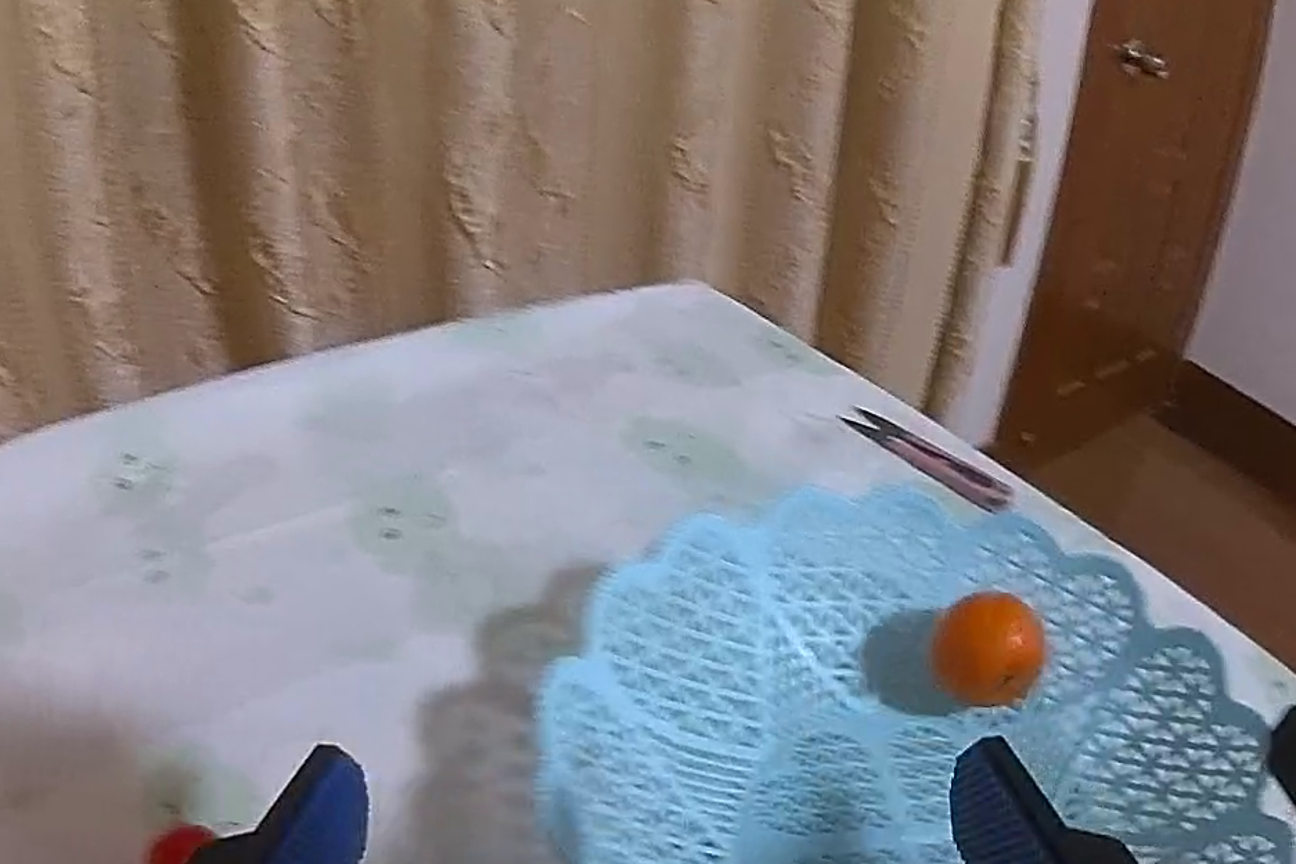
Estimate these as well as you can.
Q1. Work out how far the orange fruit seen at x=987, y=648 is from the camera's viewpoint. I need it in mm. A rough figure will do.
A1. 254 mm

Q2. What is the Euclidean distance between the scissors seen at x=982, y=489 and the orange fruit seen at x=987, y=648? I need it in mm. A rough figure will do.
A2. 158 mm

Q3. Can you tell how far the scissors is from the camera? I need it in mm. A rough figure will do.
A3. 393 mm

